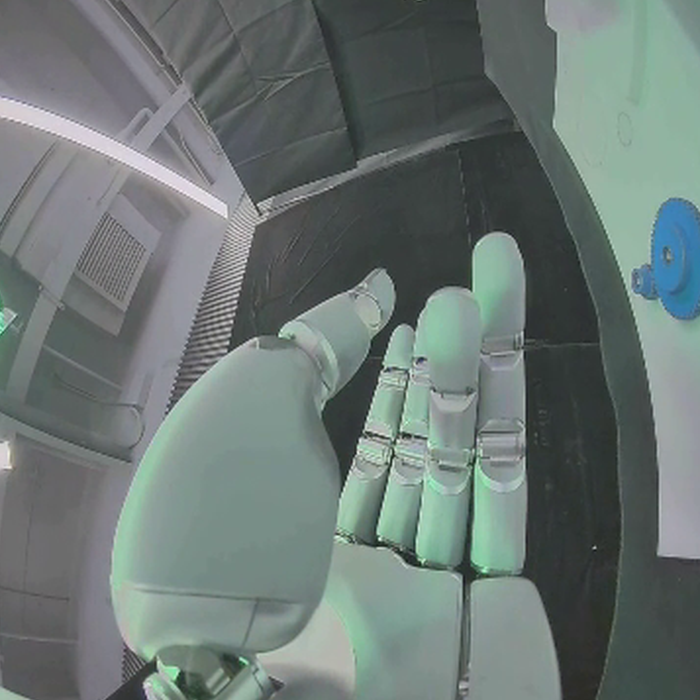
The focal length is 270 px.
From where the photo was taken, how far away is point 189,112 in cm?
196.7

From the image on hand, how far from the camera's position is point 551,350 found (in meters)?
0.64

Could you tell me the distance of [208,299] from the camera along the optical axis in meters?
1.40

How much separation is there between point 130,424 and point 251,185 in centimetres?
133.6

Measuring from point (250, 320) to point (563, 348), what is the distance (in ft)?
3.84

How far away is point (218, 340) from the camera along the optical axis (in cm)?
119.8

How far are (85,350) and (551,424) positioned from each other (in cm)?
228.8

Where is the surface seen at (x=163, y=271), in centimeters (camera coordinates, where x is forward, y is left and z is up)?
(173.4, 141.9, 52.8)

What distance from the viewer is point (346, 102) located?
100.4cm

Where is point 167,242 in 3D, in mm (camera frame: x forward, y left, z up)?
(1802, 1446, 745)

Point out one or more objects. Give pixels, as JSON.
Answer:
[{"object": "gear", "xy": [681, 259]}]

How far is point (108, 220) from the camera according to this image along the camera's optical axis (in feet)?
4.38

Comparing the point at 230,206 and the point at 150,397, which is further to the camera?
the point at 230,206

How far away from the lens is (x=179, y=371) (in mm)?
1268

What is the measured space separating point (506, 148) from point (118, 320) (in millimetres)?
2320

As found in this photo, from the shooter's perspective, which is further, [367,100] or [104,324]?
[104,324]

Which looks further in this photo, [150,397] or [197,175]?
[197,175]

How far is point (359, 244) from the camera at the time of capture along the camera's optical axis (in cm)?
102.4
